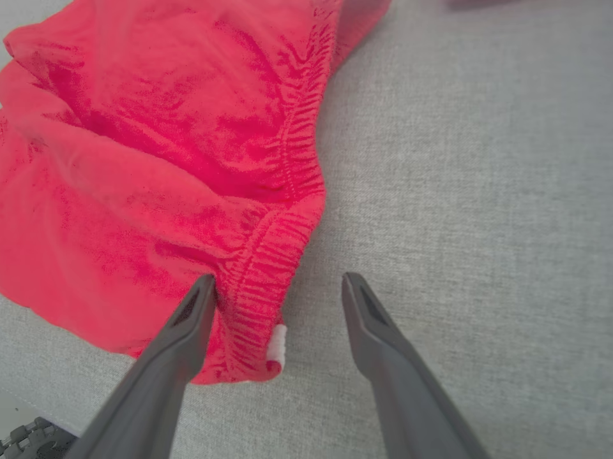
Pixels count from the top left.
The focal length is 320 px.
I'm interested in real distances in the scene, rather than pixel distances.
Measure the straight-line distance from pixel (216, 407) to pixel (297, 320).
It comes to 0.057 meters.
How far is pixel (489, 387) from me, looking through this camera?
About 0.118 meters from the camera.
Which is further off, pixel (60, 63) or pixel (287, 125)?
Pixel (60, 63) is farther.
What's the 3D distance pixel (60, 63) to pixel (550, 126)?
Approximately 0.247 meters.
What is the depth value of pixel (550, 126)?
Somewhere near 0.132 meters.
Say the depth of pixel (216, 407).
0.143 meters or so.
